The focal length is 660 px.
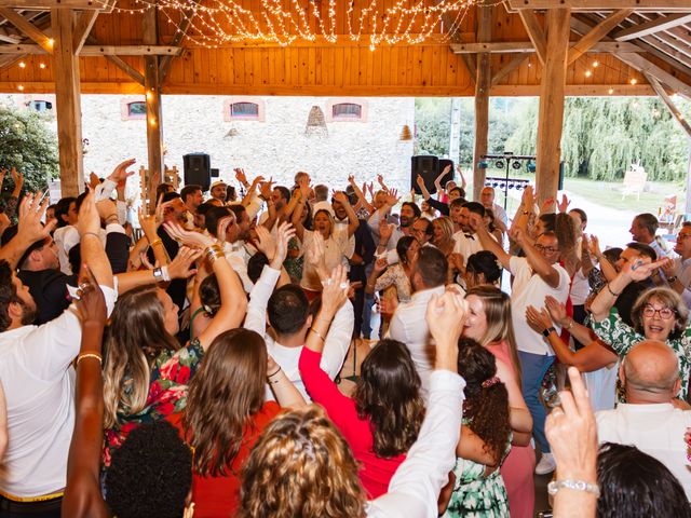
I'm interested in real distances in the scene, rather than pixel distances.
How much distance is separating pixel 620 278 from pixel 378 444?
1859mm

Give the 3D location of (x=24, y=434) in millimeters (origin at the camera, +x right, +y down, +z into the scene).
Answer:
(-950, 519, 1965)

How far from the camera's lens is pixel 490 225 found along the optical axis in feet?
20.5

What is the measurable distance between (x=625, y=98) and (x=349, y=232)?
15.8m

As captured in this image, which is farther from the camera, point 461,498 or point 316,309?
point 316,309

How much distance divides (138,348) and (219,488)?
61cm

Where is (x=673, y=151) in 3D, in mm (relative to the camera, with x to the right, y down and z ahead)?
(9372, -3072, 19000)

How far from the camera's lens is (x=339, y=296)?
242cm

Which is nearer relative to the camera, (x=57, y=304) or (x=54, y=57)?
(x=57, y=304)

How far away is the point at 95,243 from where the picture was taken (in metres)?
2.37

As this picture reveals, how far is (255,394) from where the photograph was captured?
1874 mm

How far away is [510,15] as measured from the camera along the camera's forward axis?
1083 centimetres

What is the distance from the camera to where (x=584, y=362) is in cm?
318

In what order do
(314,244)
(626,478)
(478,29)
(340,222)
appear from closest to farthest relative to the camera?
(626,478)
(314,244)
(340,222)
(478,29)

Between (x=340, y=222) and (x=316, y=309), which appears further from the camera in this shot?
(x=340, y=222)

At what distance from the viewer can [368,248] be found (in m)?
6.20

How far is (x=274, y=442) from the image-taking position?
1.24 meters

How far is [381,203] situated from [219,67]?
642 cm

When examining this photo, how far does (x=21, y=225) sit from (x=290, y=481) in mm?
2134

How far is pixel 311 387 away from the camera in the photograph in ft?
6.82

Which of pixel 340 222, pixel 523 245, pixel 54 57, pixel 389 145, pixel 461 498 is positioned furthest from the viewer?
pixel 389 145

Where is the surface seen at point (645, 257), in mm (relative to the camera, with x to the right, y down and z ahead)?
(1646, -9, 3650)

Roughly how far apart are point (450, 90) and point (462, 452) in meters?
10.0
